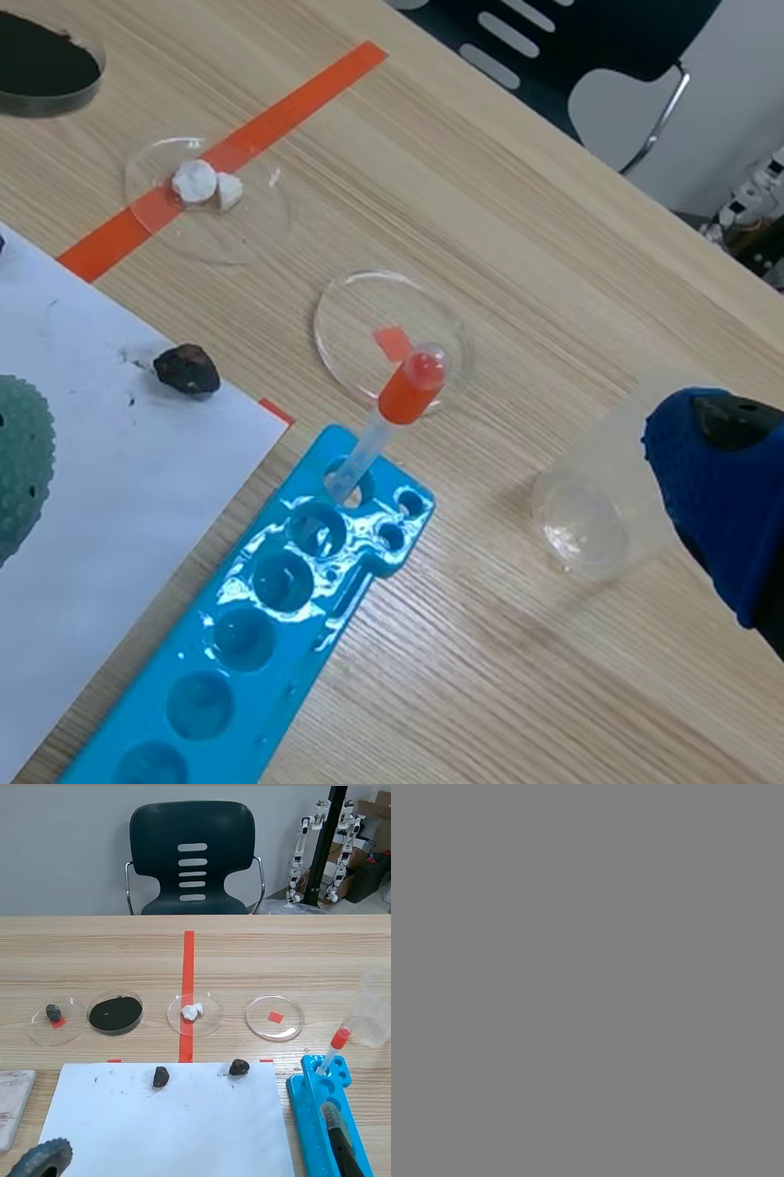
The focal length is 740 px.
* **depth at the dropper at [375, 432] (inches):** 9
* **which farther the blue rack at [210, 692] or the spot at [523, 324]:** spot at [523, 324]
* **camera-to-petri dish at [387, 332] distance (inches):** 16
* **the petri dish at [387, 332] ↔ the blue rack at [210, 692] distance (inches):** 9
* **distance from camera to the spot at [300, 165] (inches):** 18
